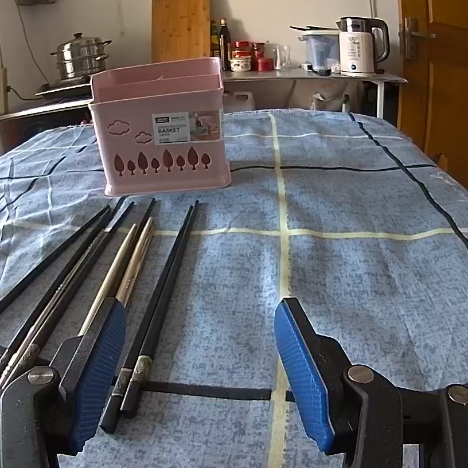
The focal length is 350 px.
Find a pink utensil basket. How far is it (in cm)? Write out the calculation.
Location: (156, 116)
Edge pixels: (96, 133), (222, 121)
Size in the image = √((222 - 96)² + (133 - 121)²) = 127 px
Real size ≈ 13.9 cm
Distance from the camera = focal length · real size / size in the image = 350 · 13.9 / 127 = 38.3 cm
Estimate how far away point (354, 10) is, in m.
1.405
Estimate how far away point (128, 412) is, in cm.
15.4
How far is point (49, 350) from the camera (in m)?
0.199
